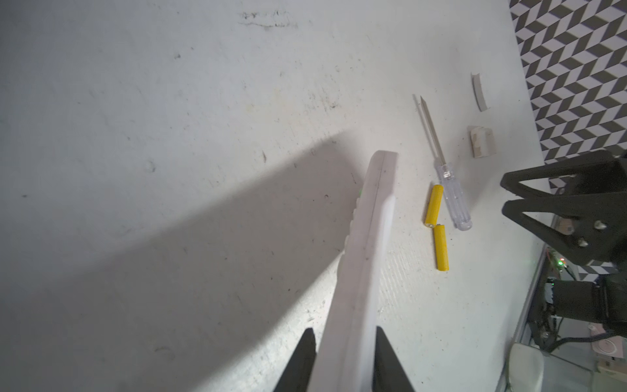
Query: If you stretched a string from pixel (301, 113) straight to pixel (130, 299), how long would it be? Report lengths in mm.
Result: approx. 139 mm
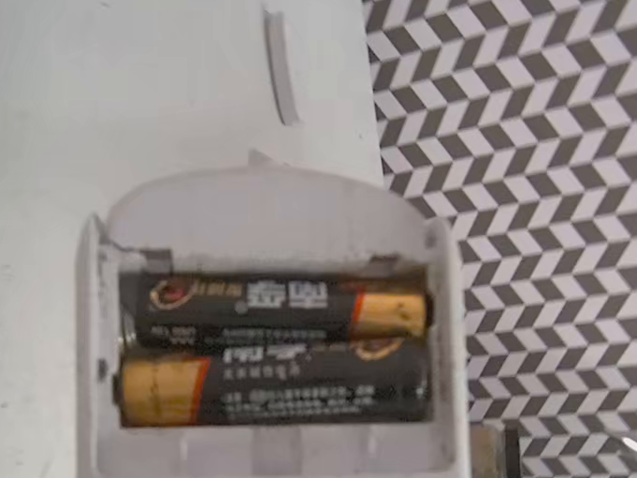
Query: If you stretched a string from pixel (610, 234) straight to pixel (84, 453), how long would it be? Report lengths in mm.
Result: approx. 671 mm
